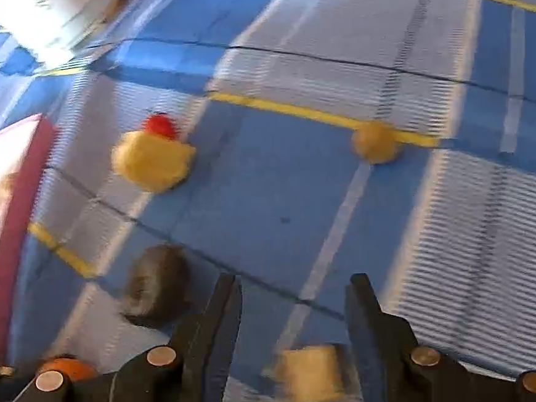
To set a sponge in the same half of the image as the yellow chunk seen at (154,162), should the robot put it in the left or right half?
Left.
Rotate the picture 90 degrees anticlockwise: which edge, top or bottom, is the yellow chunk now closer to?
Bottom.
